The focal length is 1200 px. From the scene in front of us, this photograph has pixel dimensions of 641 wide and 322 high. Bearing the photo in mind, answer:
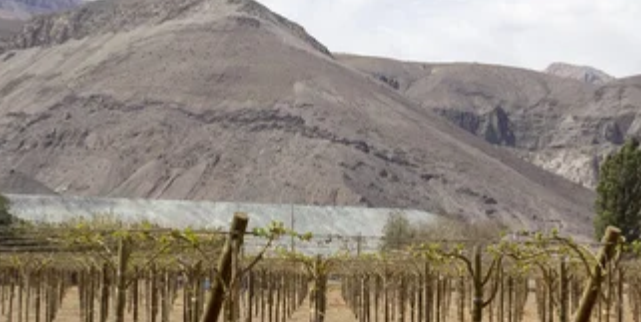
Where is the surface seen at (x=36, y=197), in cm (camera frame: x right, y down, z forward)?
(-1836, 234, 7850)

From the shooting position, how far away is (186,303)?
26508 millimetres

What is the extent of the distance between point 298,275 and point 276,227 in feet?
128

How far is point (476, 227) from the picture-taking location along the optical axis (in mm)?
75940

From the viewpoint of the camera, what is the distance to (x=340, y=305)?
171 feet

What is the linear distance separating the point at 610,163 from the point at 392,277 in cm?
2888

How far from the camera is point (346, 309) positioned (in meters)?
48.9

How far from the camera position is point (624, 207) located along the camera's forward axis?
65.7 meters

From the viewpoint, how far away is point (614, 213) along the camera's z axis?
65.8m

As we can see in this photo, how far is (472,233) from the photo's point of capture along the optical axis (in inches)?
2833

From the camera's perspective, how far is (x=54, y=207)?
7762cm

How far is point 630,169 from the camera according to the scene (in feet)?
216

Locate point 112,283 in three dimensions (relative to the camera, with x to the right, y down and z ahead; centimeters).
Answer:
(-708, 416, 4118)

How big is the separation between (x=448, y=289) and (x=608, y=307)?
97.8 feet

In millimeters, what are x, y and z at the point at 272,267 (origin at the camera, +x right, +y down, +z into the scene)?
(-1562, 3465, 39204)

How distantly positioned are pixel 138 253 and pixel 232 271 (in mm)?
14181
